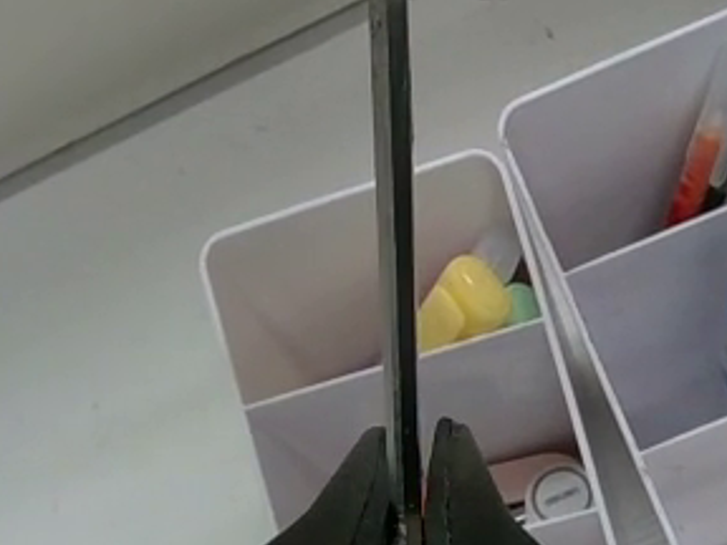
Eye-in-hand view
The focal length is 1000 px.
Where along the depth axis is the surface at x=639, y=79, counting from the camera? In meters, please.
about 0.289 meters
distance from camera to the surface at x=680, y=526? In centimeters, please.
about 33.4 centimeters
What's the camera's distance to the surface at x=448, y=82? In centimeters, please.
about 48.3 centimeters
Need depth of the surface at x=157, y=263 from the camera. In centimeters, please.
about 49.1 centimeters
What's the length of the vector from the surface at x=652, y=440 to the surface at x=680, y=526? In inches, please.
about 1.4 inches
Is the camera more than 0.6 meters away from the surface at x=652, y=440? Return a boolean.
false
